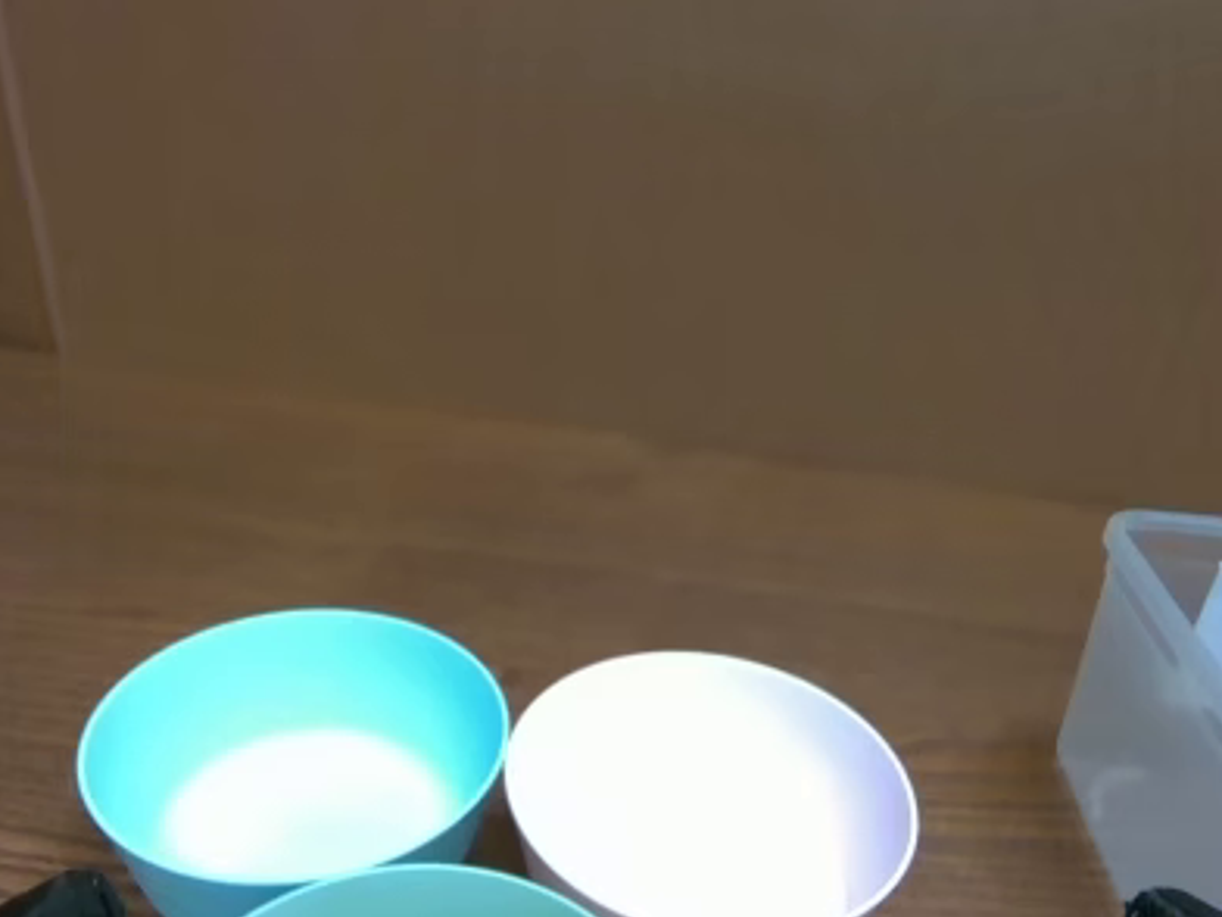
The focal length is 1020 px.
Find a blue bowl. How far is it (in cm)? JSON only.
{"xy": [291, 747], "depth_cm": 34.7}
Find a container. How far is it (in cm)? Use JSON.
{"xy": [712, 806], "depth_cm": 34.2}
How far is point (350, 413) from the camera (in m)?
0.610
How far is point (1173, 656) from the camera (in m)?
0.293
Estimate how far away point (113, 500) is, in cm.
49.1
